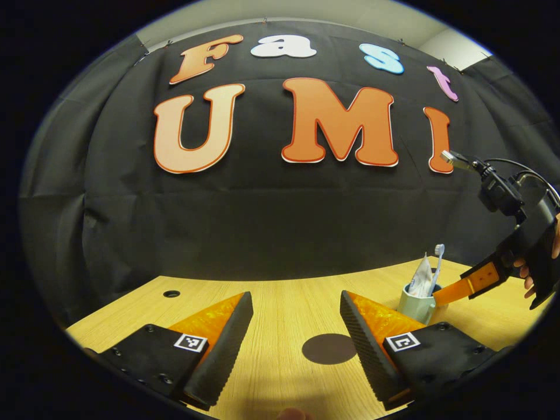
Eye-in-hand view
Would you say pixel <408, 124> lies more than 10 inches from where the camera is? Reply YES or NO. YES
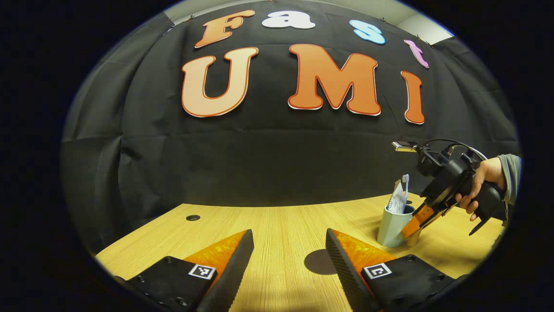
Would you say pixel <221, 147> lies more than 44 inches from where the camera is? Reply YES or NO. NO
